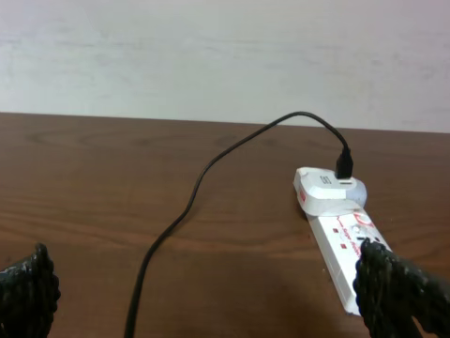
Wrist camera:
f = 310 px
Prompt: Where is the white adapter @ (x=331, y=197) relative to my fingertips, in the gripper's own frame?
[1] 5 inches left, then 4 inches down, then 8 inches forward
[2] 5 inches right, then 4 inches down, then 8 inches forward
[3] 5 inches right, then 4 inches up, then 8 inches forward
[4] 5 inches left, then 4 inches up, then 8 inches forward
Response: [2]

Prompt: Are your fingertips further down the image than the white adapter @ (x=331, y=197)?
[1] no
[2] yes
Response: [2]

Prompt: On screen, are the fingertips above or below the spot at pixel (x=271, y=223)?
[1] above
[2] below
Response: [2]

